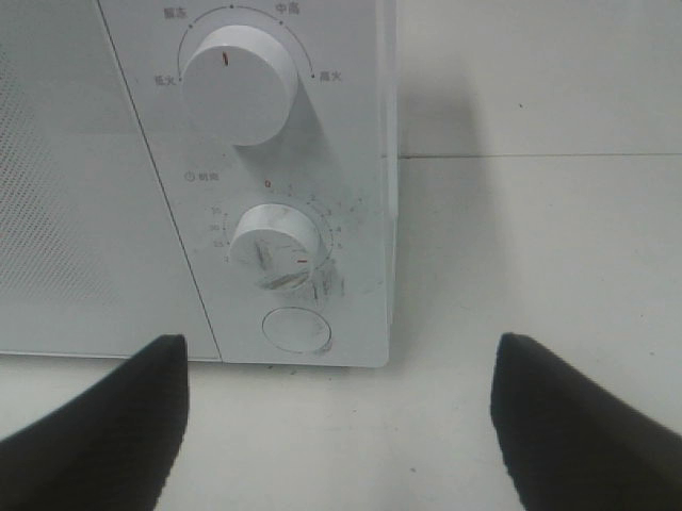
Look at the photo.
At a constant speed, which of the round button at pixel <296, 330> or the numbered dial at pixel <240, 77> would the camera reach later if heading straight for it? the round button
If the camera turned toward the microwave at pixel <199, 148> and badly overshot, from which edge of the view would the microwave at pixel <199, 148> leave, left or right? right
